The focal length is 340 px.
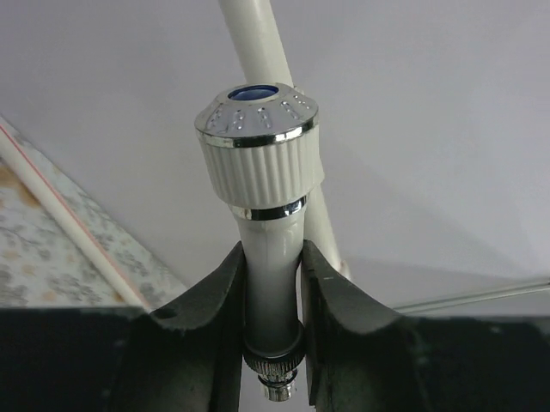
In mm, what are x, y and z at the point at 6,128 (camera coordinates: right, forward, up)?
(-364, 442, 105)

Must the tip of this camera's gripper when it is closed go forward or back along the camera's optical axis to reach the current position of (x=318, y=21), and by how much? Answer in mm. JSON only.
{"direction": "forward", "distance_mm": 231}

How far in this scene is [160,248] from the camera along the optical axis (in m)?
0.70

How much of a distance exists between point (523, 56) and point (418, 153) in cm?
18.1

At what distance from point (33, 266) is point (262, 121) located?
0.48 meters

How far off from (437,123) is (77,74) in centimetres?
49.6

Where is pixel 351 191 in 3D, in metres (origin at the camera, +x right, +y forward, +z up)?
(0.129, 0.607, 0.027)

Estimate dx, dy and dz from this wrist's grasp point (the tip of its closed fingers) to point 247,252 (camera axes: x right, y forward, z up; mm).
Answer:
(-9, -34, 4)

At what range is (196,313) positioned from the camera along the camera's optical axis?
0.07 metres

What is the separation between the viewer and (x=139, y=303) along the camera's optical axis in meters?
0.62

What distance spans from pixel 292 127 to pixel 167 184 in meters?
0.52

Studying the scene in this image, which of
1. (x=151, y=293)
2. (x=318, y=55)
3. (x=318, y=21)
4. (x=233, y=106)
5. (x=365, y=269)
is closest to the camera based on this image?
(x=233, y=106)

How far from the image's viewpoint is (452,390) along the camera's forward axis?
3.0cm

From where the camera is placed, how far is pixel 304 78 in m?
0.43

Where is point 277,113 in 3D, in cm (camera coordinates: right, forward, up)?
(-0.1, 9.0, 2.5)

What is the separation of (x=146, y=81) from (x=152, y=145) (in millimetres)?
105

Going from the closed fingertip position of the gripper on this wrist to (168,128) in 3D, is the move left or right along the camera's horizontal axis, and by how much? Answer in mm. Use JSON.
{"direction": "left", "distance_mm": 158}

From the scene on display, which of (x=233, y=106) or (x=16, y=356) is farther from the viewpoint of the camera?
(x=233, y=106)

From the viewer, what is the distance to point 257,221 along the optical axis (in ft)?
0.34

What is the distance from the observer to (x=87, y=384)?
0.097 ft

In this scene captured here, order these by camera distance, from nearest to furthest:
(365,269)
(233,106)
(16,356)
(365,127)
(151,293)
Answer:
(16,356)
(233,106)
(365,127)
(151,293)
(365,269)

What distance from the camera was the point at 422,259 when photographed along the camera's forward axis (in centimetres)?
81.0

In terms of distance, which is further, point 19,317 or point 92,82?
point 92,82

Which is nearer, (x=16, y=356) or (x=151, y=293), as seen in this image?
(x=16, y=356)

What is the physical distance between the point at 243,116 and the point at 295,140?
0.051 feet

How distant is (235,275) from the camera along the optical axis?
0.346 feet

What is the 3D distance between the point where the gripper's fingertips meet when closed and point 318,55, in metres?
0.34
